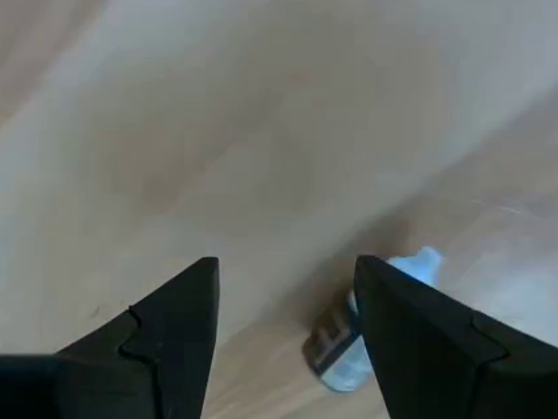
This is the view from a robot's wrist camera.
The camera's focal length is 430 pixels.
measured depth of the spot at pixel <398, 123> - 0.113 m.
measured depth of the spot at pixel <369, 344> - 0.097 m.
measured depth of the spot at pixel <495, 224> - 0.129 m.
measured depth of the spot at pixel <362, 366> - 0.133 m.
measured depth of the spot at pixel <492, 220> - 0.128 m.
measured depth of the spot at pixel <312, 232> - 0.126 m.
